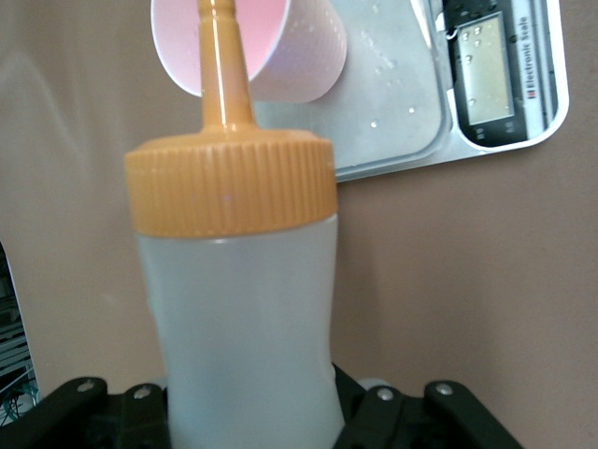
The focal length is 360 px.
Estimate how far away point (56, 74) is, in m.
0.399
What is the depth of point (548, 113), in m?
0.183
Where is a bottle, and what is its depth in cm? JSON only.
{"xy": [234, 200], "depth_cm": 7.5}
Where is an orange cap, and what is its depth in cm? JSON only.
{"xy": [235, 178], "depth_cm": 7.4}
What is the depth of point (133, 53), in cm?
34.2
